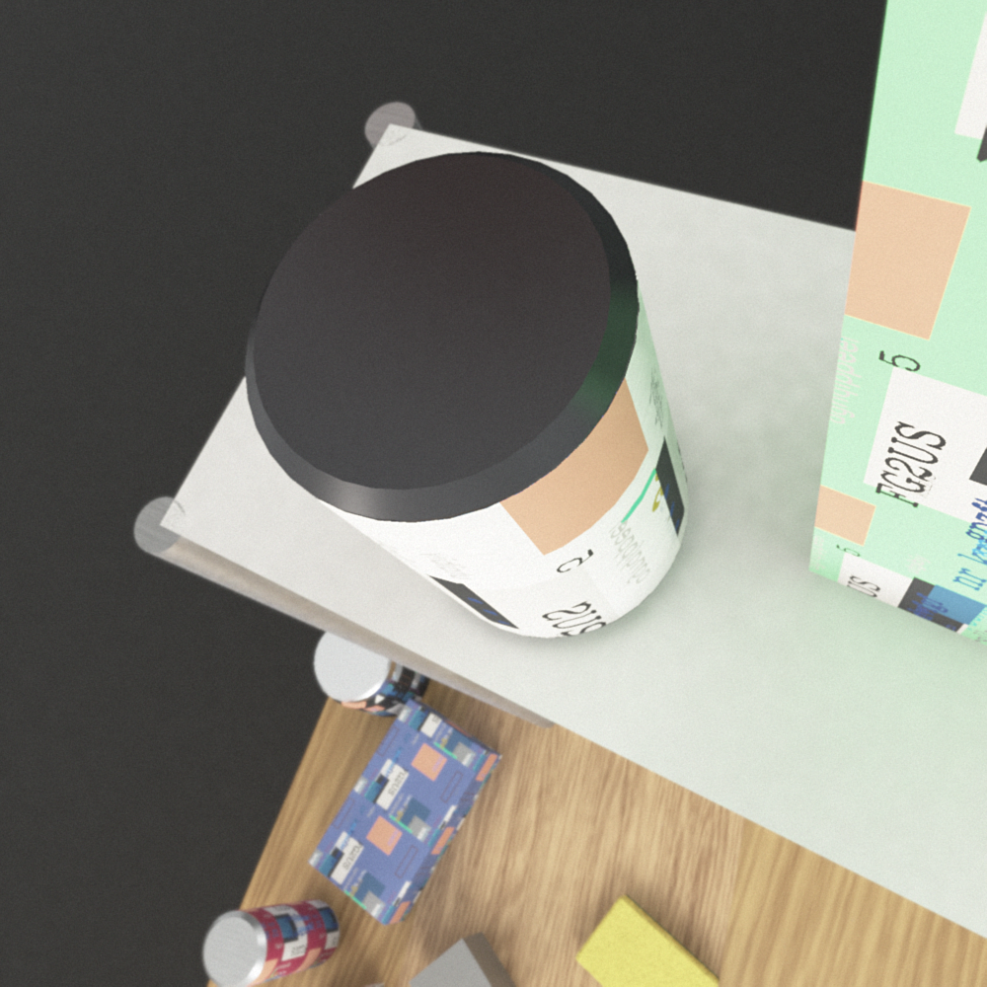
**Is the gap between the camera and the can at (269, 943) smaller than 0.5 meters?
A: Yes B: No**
B

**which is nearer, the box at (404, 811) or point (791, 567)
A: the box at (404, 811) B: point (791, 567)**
B

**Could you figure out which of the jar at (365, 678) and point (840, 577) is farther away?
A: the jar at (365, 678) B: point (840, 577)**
A

